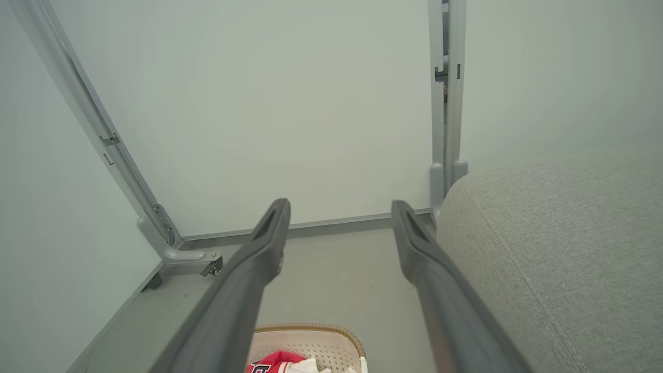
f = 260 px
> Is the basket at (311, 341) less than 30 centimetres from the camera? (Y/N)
N
